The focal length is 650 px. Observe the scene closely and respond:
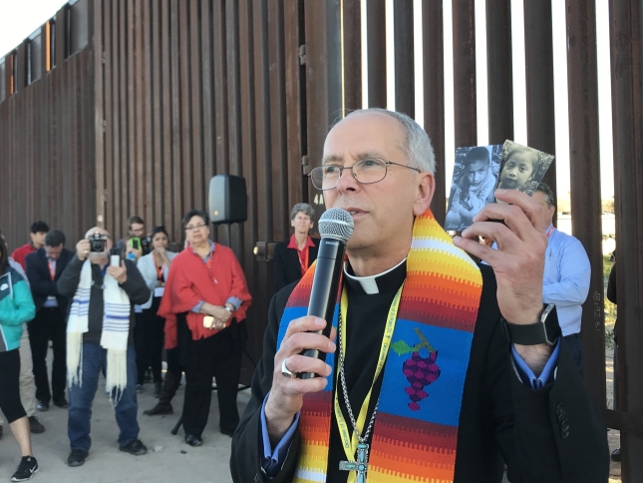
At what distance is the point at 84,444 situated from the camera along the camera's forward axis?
5.52 m

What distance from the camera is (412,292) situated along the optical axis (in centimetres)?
186

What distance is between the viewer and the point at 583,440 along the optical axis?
4.41ft

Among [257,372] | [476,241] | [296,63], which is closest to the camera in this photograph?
[476,241]

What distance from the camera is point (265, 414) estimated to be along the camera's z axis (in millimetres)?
1609

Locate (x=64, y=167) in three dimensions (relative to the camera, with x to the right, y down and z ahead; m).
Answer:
(-5.17, -1.49, 13.16)

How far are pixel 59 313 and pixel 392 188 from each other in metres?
6.41

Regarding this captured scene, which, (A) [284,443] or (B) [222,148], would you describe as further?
(B) [222,148]

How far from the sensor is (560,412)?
132 centimetres

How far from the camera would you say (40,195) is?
14.3 m

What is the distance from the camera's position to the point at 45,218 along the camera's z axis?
13990 mm

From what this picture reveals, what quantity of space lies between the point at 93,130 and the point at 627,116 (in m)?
10.3

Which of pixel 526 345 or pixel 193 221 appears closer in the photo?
pixel 526 345

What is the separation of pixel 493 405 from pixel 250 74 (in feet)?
22.8

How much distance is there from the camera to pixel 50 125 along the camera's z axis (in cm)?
1365

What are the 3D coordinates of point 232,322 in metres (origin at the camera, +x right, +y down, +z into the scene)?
(-0.84, 0.77, 6.16)

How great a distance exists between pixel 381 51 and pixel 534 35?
189 cm

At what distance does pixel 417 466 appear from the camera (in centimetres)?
167

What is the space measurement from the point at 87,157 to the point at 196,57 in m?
4.36

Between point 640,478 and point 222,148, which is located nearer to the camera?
point 640,478

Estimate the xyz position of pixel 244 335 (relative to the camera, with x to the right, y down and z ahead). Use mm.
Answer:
(-749, 920, 6366)

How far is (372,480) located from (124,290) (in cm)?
440

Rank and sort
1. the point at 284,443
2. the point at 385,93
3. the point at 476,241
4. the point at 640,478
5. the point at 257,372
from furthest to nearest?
the point at 385,93
the point at 640,478
the point at 257,372
the point at 284,443
the point at 476,241
